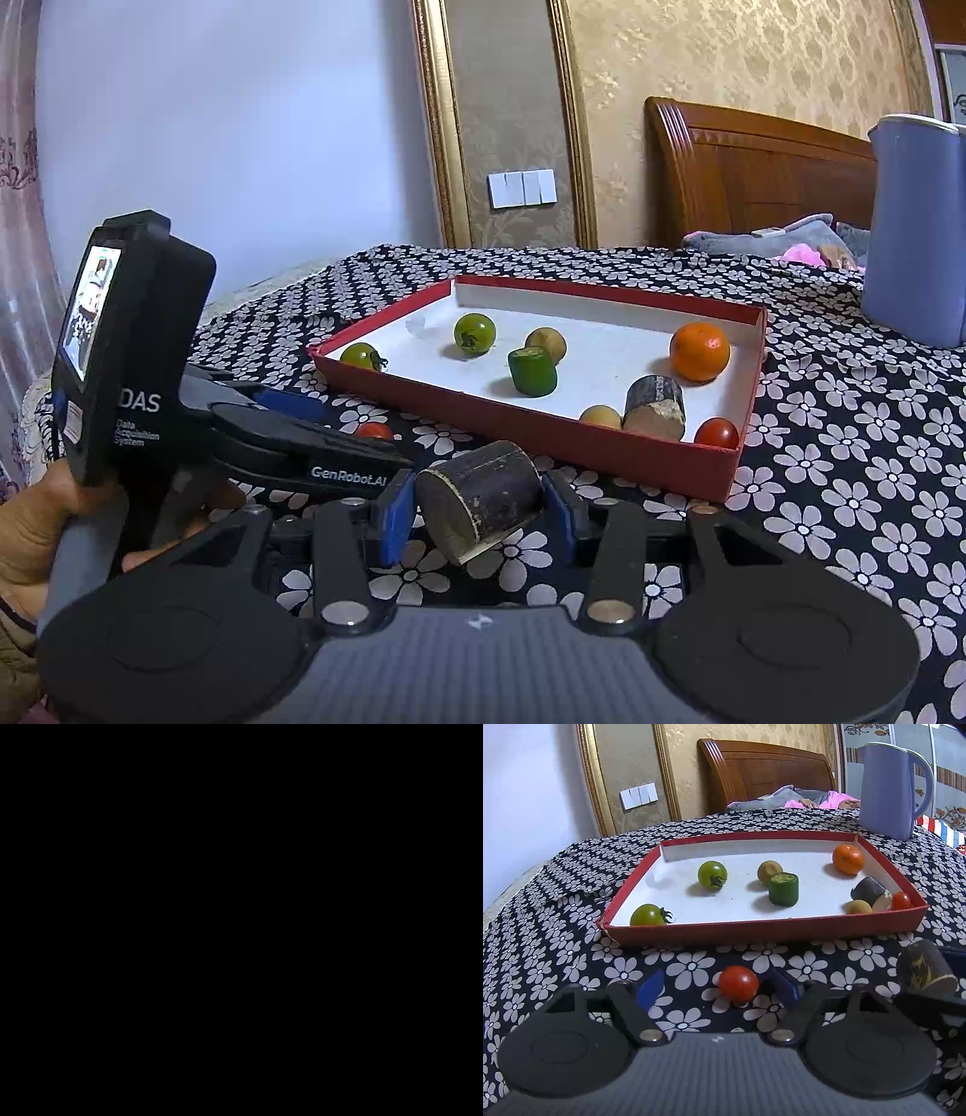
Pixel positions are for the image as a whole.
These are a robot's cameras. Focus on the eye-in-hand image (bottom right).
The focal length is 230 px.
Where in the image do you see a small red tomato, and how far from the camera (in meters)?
(901, 901), 0.174 meters

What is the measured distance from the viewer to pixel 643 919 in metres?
0.19

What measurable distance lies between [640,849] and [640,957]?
0.34m

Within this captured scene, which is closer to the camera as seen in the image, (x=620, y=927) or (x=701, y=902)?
(x=620, y=927)

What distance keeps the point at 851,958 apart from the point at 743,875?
0.547 ft

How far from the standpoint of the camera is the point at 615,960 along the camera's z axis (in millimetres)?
190

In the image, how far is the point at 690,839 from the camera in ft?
1.06

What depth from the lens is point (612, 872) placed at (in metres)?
0.36

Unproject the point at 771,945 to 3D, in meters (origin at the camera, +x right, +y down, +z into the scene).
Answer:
(0.046, 0.025, 0.187)

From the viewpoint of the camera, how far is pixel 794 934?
17.3 centimetres

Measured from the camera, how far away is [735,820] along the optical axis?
530mm

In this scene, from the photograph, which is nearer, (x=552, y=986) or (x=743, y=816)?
(x=552, y=986)

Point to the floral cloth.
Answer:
(558, 941)

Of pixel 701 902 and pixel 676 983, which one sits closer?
pixel 676 983

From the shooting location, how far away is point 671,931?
17.7cm

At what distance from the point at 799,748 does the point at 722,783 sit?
125.2 cm

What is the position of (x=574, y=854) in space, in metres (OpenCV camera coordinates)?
(-0.420, -0.181, 0.547)

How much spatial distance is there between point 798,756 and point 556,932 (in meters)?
2.06

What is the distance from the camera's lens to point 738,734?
3.610 feet

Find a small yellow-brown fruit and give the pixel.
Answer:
(859,907)
